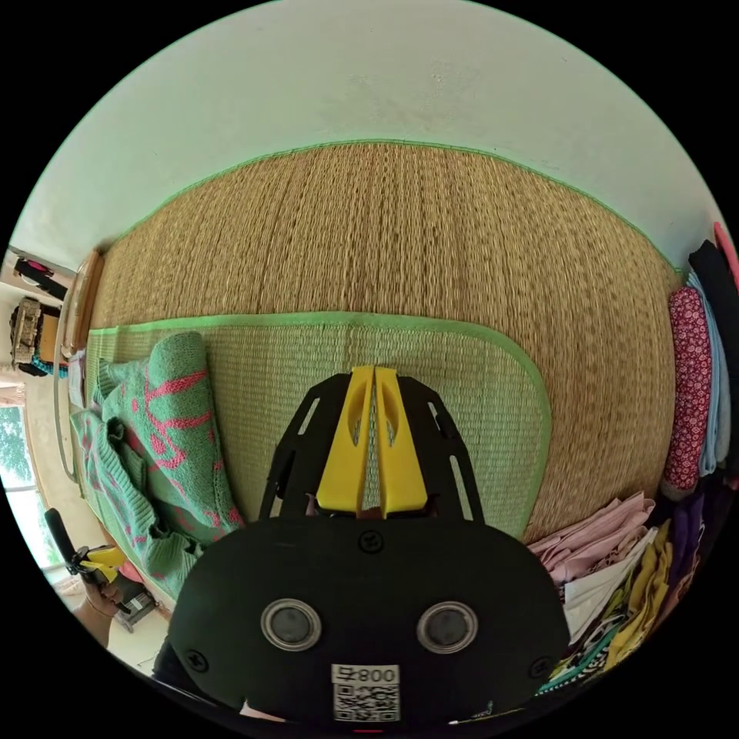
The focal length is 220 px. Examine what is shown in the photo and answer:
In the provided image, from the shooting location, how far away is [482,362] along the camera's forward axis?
18.9 cm

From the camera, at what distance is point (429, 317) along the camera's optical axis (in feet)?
0.657

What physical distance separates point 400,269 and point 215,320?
0.761ft

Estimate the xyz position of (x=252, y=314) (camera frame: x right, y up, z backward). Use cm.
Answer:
(-13.9, 7.0, -22.1)

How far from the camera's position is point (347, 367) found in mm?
204

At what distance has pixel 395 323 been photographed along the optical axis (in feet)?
0.660

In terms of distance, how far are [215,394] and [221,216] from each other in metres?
0.283

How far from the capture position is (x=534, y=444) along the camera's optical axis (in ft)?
0.598

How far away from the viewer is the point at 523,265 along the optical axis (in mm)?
190

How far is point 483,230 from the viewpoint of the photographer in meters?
0.195

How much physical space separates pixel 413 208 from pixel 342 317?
0.156m

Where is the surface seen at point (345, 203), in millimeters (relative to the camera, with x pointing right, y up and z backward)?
(-34, 209, -214)

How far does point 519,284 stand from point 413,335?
0.446ft

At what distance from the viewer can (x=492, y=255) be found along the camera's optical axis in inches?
7.69

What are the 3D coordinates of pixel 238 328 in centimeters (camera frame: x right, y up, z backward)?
(-15.8, 5.5, -22.1)

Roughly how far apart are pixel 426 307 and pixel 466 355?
60 millimetres

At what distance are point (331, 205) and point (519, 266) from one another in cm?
23.5

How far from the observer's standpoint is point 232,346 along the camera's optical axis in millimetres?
219
